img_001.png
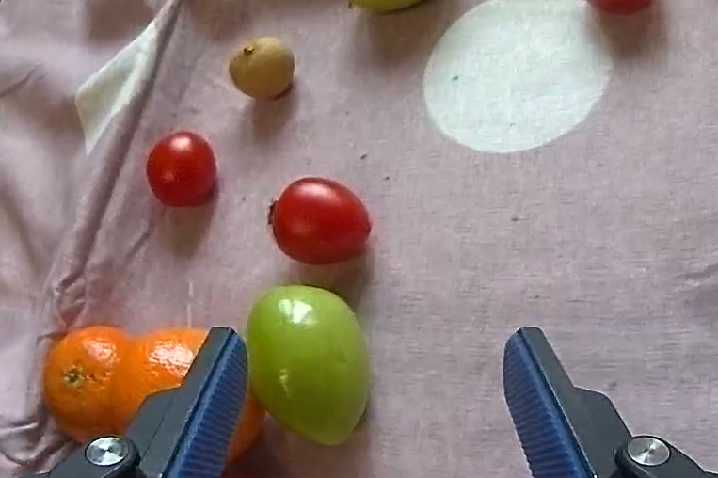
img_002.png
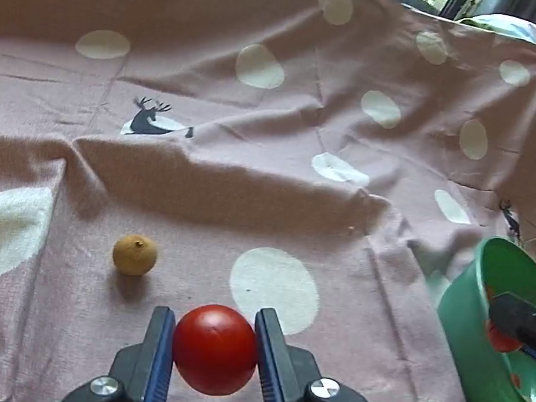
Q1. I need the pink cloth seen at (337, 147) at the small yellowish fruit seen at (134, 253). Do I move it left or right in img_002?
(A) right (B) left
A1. B

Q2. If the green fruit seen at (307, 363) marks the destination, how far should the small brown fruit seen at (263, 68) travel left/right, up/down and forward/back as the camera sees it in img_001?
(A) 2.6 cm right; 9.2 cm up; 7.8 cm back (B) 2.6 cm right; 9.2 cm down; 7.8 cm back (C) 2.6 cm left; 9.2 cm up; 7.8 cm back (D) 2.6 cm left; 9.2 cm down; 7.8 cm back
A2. B

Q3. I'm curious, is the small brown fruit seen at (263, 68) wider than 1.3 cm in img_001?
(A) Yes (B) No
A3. A

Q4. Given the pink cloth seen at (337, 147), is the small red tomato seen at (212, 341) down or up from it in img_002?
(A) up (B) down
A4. B

